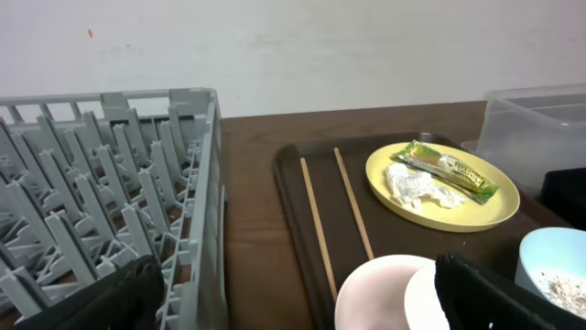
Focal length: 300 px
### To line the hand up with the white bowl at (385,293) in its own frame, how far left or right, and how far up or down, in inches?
Right 2.8 in and down 4.8 in

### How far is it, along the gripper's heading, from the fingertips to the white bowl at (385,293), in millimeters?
96 mm

